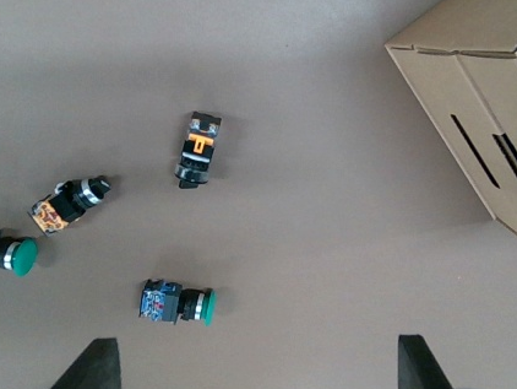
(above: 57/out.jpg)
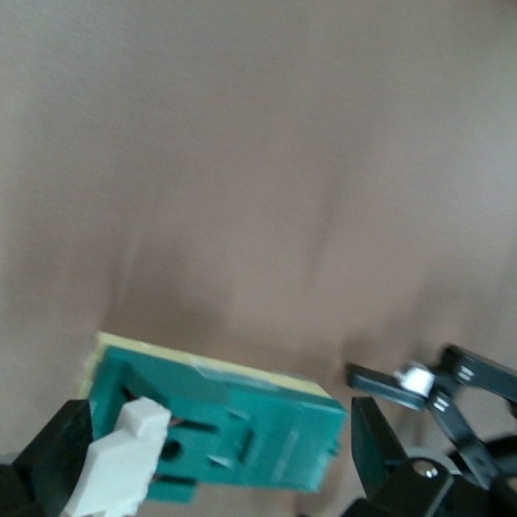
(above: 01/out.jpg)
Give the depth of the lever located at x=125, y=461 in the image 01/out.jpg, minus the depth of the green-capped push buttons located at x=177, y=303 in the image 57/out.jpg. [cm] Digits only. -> -38.0
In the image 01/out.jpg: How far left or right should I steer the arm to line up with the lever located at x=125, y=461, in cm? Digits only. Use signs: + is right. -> -2.7
